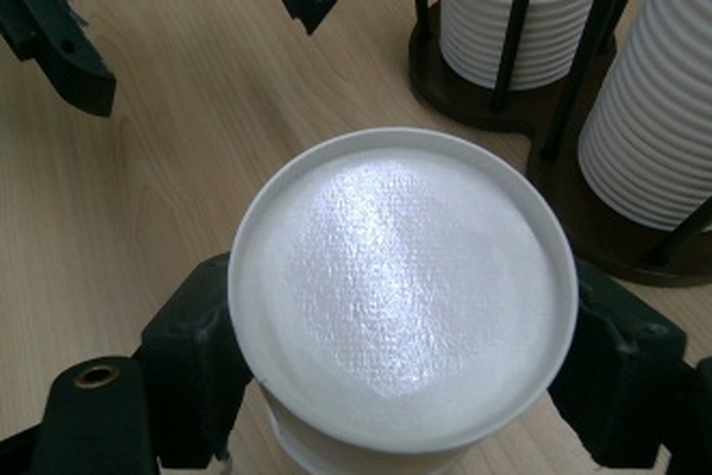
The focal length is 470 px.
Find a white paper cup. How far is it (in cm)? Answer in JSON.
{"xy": [405, 284], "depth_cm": 8.0}
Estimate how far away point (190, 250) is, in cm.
23.6
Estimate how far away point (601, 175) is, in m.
0.196
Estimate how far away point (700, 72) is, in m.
0.137
